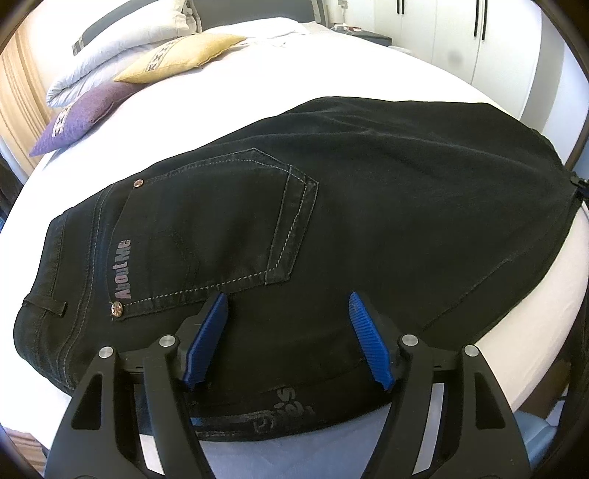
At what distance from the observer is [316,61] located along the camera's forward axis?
417 mm

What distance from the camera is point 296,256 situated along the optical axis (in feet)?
0.424

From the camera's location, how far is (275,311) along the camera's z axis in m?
0.116

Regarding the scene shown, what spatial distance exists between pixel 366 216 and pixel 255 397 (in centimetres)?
12.0

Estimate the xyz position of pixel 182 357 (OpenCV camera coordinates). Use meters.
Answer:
(-0.037, 0.041, 0.066)

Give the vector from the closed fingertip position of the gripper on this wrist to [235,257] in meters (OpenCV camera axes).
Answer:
(-0.031, -0.024, 0.000)

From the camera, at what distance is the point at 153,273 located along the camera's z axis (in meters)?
0.127

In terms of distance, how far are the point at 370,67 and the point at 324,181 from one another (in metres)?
0.442

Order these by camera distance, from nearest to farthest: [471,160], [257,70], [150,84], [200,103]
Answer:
[471,160]
[200,103]
[257,70]
[150,84]

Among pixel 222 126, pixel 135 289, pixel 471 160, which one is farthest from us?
pixel 222 126

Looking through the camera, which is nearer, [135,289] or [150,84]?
[135,289]

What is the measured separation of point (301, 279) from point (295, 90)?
307mm

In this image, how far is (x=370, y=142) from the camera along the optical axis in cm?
16.8

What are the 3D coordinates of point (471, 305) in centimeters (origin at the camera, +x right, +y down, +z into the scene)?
(11.3, 4.1, 10.5)

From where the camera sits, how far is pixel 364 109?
197mm

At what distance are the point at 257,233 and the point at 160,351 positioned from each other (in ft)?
0.289

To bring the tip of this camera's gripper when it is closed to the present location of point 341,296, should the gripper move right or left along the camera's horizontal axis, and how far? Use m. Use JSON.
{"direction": "right", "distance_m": 0.028}

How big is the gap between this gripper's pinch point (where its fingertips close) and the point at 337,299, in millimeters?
29

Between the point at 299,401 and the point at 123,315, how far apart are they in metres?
0.118

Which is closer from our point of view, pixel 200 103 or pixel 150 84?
pixel 200 103

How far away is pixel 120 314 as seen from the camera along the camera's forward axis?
115 millimetres

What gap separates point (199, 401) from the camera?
3.51 inches

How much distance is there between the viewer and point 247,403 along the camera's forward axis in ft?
0.292

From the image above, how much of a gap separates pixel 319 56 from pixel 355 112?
0.435 metres

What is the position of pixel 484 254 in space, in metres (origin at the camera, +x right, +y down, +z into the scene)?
(0.139, 0.011, 0.118)

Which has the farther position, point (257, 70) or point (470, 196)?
point (257, 70)

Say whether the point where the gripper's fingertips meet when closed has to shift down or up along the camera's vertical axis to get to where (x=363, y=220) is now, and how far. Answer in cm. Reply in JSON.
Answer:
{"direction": "up", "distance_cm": 4.6}
